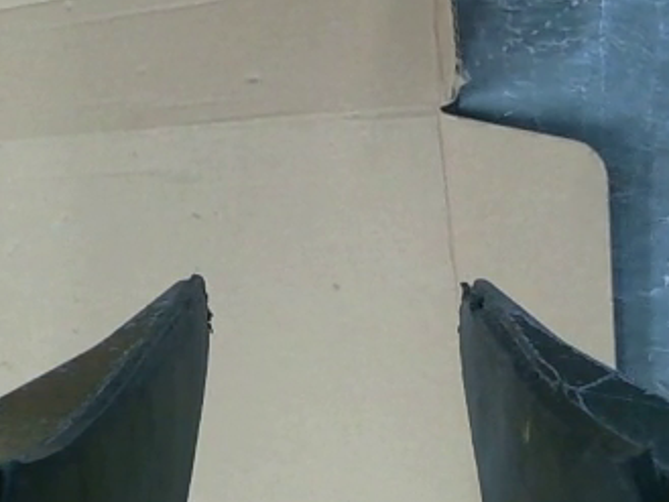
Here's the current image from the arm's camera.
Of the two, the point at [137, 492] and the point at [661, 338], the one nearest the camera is the point at [137, 492].
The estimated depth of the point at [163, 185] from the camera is 33.8 centimetres.
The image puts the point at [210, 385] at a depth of 35.7 centimetres.
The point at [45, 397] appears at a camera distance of 9.2 centimetres.
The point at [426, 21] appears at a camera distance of 27.3 centimetres.
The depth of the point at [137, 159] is 34.0 centimetres.
